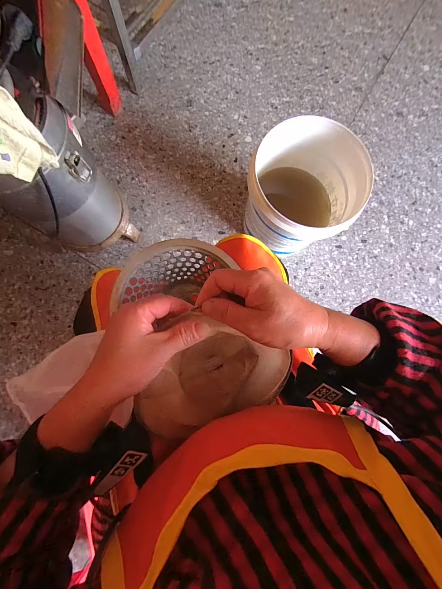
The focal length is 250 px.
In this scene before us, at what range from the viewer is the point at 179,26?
912mm

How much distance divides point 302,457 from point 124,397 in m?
0.15

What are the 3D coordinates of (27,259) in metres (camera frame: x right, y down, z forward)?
(-0.605, -0.110, 0.799)

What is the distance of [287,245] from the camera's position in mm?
699

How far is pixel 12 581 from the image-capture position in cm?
17.6

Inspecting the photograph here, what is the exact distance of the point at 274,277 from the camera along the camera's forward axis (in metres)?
0.23

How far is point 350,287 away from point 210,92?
83.7cm

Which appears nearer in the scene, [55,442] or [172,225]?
[55,442]

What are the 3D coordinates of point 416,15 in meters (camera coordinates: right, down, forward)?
(0.770, -1.098, 1.003)

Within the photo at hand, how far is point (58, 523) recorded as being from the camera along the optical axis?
20.5 centimetres

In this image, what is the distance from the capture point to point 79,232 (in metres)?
0.63

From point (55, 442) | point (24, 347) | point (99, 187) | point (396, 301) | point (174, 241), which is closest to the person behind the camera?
point (55, 442)

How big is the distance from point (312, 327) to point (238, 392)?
17.3cm

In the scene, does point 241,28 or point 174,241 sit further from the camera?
point 241,28

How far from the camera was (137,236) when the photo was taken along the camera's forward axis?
0.80m

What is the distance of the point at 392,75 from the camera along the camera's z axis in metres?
0.96

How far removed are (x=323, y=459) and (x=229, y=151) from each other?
936mm

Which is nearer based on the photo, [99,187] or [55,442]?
[55,442]

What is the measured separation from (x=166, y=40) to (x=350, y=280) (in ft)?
3.48

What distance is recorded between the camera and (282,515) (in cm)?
17.1

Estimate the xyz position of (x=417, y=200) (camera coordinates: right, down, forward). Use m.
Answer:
(0.704, -0.337, 0.915)

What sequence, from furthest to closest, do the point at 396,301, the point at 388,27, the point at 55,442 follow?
the point at 388,27, the point at 396,301, the point at 55,442

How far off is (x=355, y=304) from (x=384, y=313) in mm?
658
